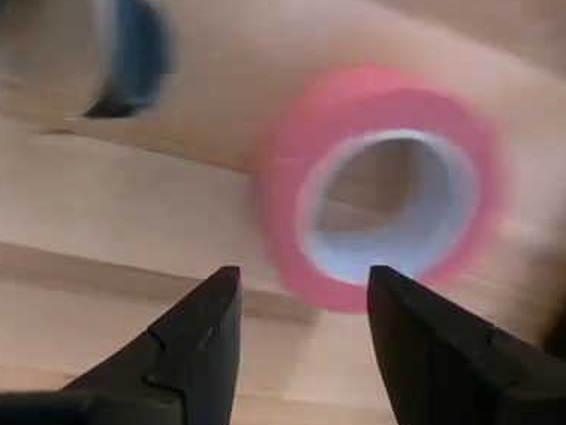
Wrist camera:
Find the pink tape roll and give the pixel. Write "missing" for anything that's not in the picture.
(384, 208)
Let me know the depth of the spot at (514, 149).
About 144 mm
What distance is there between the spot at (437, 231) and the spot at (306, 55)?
About 56 mm
